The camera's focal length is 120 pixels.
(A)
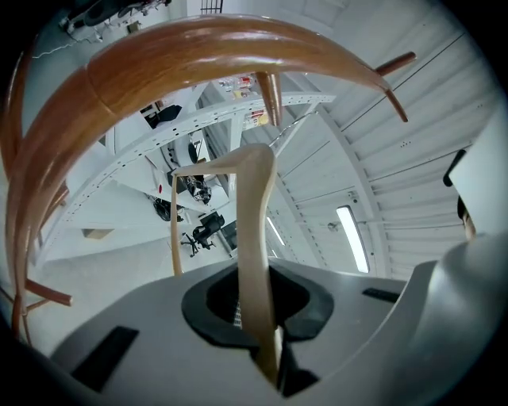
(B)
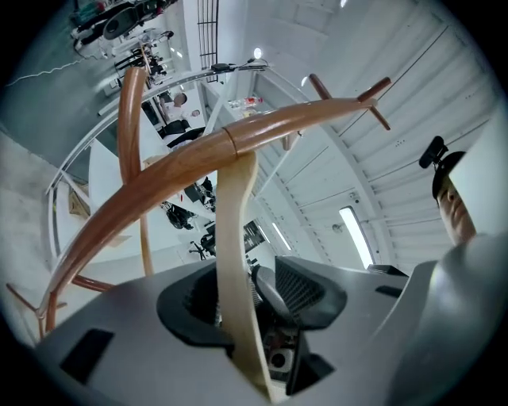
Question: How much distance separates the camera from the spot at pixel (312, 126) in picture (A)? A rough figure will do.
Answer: roughly 58 inches

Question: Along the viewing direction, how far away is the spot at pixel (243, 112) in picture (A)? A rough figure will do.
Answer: roughly 13 inches

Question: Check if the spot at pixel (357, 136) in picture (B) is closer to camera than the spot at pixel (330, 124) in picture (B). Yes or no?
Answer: yes

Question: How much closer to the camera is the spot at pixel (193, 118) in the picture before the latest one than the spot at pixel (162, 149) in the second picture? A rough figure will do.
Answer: 16 inches

